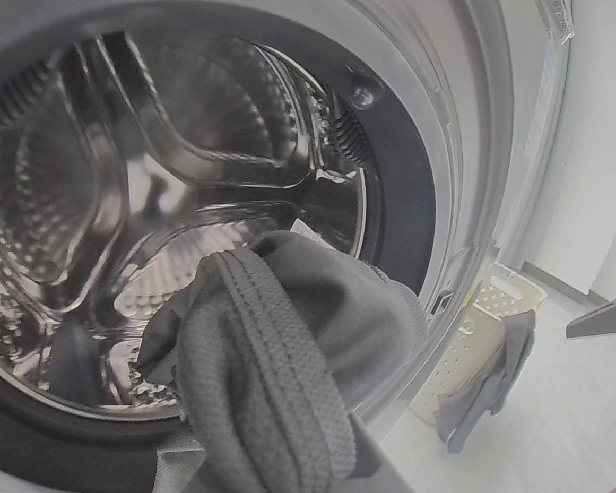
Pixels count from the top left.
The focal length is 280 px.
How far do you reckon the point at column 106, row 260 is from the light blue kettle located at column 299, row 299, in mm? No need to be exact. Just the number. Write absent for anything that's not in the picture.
absent
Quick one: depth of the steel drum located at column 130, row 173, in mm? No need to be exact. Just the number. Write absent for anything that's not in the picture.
281
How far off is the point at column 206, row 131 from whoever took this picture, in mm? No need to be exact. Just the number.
324
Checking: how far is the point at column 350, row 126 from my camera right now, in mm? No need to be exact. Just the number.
154
